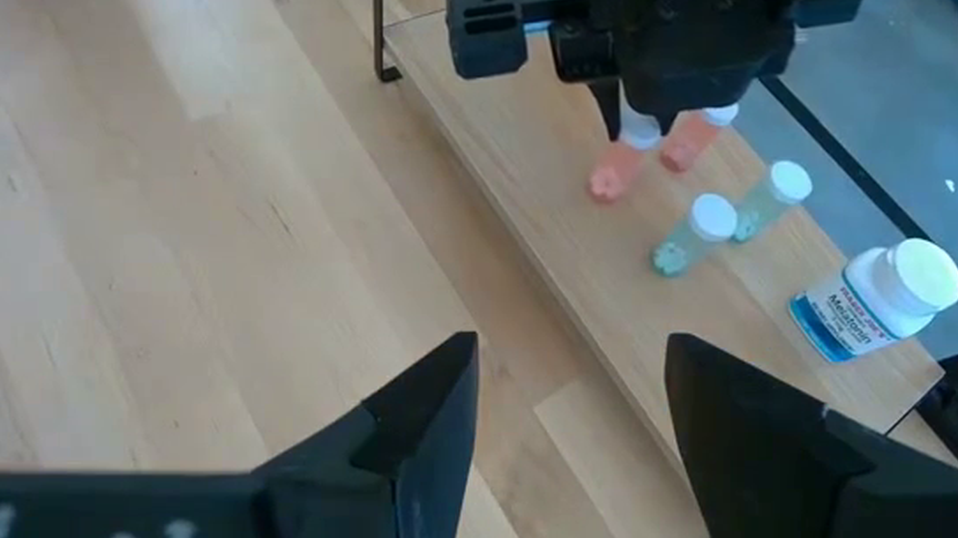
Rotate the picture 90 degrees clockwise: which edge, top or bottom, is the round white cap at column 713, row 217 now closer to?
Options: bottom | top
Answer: bottom
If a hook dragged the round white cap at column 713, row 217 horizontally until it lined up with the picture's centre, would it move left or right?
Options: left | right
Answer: left
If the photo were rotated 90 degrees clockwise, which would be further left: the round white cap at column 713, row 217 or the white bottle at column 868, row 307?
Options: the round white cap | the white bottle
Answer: the white bottle
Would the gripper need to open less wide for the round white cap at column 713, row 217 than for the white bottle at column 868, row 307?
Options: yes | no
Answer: yes
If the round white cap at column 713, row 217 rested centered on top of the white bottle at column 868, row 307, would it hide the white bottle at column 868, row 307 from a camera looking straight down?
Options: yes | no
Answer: no
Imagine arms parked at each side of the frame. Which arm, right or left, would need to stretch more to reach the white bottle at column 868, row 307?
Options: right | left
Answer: left
